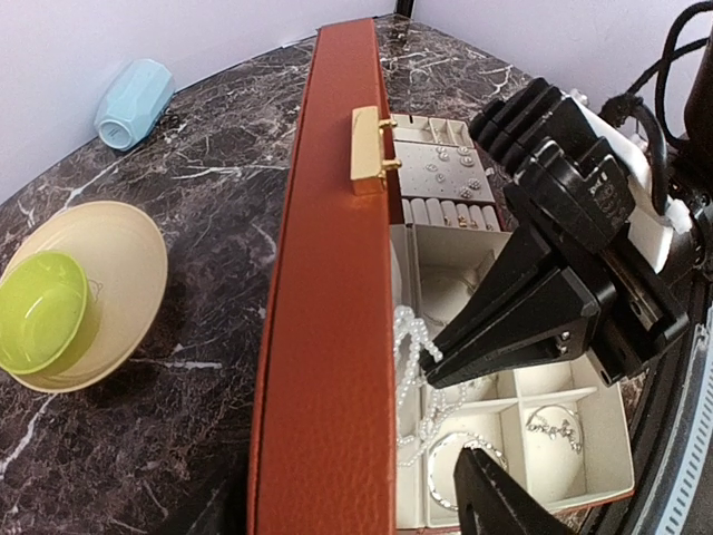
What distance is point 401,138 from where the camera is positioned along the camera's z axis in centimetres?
44.0

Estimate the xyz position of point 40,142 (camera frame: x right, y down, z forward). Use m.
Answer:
(-0.414, -0.171, 0.380)

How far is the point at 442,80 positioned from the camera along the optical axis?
0.561 metres

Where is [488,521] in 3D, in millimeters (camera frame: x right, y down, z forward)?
(29, 52, 64)

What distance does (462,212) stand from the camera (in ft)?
1.223

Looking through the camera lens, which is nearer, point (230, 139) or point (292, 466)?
point (292, 466)

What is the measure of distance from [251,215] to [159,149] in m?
0.173

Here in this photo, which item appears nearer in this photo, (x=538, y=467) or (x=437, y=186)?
(x=538, y=467)

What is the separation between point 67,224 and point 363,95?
360 millimetres

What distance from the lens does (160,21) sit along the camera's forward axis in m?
0.412

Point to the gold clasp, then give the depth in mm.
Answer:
[368,151], 100 mm

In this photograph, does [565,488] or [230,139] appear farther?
[230,139]

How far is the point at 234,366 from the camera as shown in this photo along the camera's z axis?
0.949 feet

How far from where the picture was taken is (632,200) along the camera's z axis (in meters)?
0.083

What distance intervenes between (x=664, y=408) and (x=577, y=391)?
0.152 m

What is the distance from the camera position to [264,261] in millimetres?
345

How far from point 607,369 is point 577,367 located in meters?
0.176

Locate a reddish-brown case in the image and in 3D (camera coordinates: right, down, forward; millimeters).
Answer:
(324, 336), at (-5, 14, 80)

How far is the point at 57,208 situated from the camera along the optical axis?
1.183 ft
